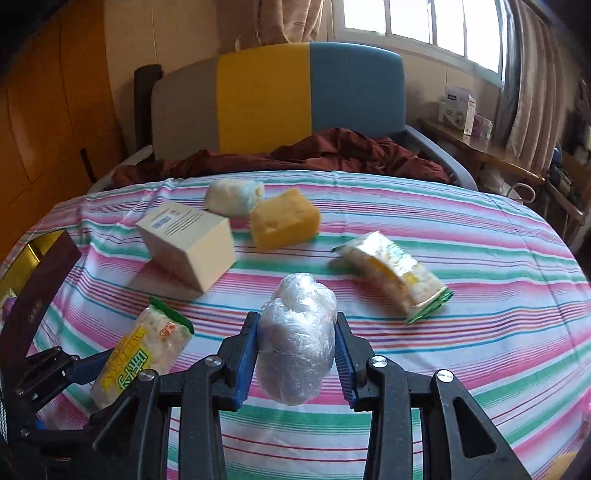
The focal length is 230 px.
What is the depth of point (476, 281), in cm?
18.4
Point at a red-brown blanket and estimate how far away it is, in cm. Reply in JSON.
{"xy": [335, 148], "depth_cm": 47.6}
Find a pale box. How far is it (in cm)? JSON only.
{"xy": [191, 242], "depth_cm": 16.6}
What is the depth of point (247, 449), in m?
0.100
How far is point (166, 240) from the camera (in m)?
0.169
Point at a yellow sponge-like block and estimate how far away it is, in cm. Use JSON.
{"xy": [282, 220], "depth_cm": 22.1}
